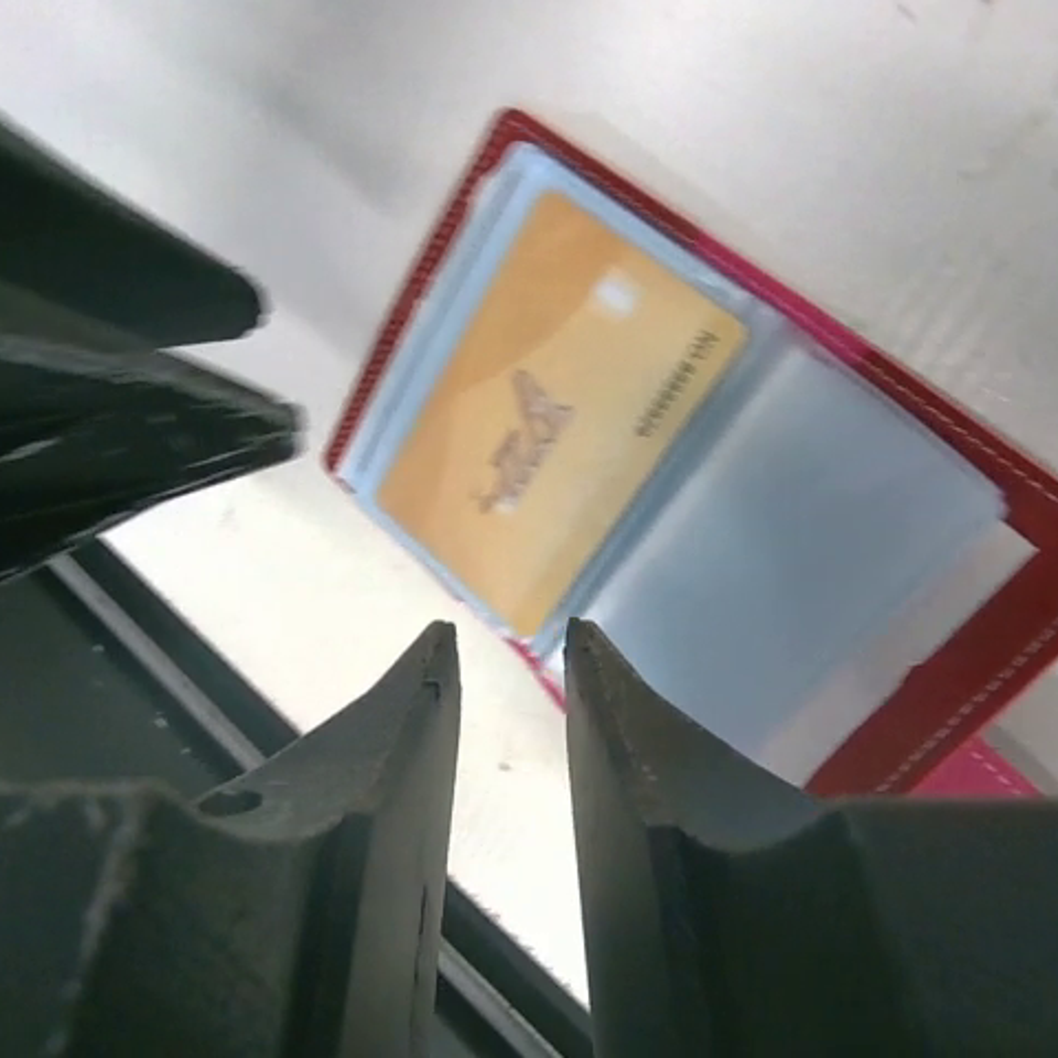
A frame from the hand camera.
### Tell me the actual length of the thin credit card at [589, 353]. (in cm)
About 8.5 cm.

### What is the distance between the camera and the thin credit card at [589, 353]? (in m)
That's 0.182 m.

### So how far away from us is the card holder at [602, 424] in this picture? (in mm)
184 mm, roughly.

